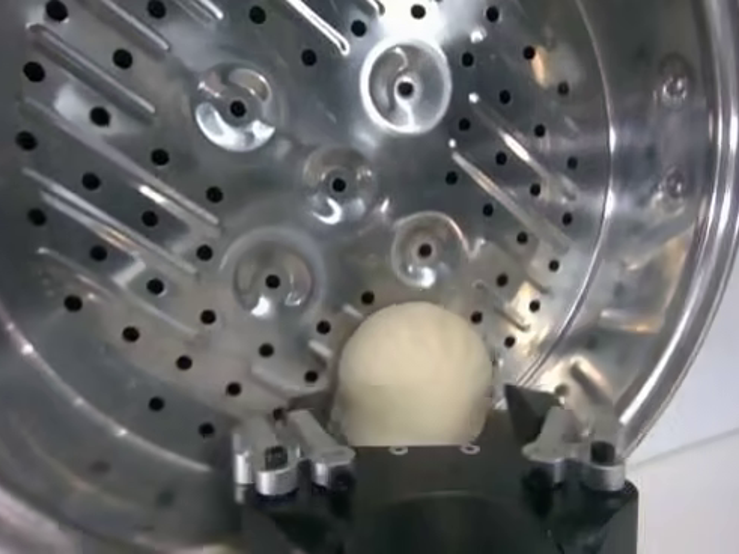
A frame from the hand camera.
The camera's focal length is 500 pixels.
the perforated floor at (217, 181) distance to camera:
21.2 centimeters.
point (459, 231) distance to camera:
23.9 centimeters.
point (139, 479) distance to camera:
20.6 centimeters.
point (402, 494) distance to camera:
13.9 centimeters.
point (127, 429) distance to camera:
22.4 centimeters.
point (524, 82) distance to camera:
23.0 centimeters.
